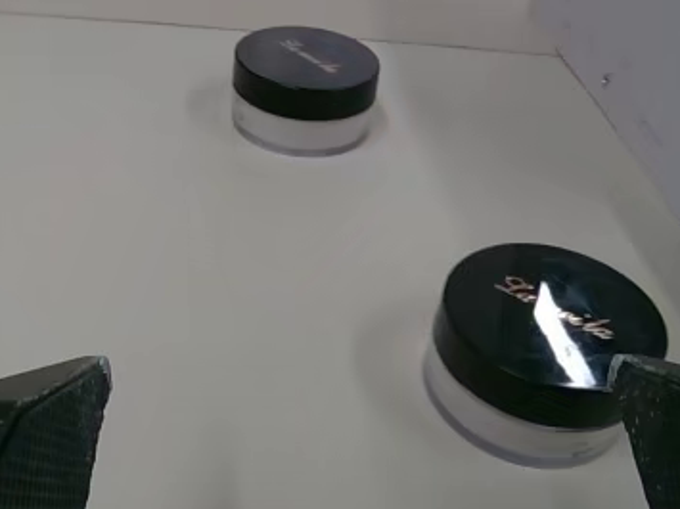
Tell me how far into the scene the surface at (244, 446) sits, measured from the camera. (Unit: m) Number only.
0.168
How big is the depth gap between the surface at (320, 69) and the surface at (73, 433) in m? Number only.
0.178
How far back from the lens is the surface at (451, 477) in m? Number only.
0.169
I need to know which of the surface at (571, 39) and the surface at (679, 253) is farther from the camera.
surface at (571, 39)
